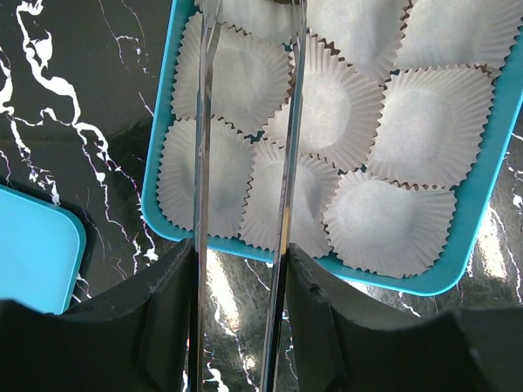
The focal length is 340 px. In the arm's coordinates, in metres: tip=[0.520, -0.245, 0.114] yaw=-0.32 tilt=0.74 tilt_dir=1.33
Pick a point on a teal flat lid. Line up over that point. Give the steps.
Teal flat lid: at (13, 247)
Where the gripper would land: (248, 224)
Error right in the image ≈ -0.185 m
Error up in the image ≈ -0.030 m
Image right, in the arm's axes = (cos(yaw), sin(yaw)) = (cos(-0.32), sin(-0.32)) = (0.949, -0.315)
Image up, in the arm's axes = (-sin(yaw), cos(yaw)) = (0.315, 0.949)
Move = error right × image right + error up × image up = -0.185 × (0.949, -0.315) + (-0.030) × (0.315, 0.949) = (-0.185, 0.030) m
Goal = tip + move = (0.520, -0.245) + (-0.185, 0.030) = (0.335, -0.215) m
Length of the move = √((-0.185)² + 0.030²) = 0.187 m
Already lined up (within 0.02 m)? 0.187 ≥ 0.02, so no
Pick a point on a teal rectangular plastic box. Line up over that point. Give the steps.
Teal rectangular plastic box: at (376, 279)
Where the gripper would land: (248, 224)
Error right in the image ≈ 0.076 m
Error up in the image ≈ -0.029 m
Image right, in the arm's axes = (cos(yaw), sin(yaw)) = (cos(-0.32), sin(-0.32)) = (0.949, -0.315)
Image up, in the arm's axes = (-sin(yaw), cos(yaw)) = (0.315, 0.949)
Move = error right × image right + error up × image up = 0.076 × (0.949, -0.315) + (-0.029) × (0.315, 0.949) = (0.063, -0.051) m
Goal = tip + move = (0.520, -0.245) + (0.063, -0.051) = (0.583, -0.296) m
Length of the move = √(0.063² + (-0.051)²) = 0.081 m
Already lined up (within 0.02 m)? 0.081 ≥ 0.02, so no
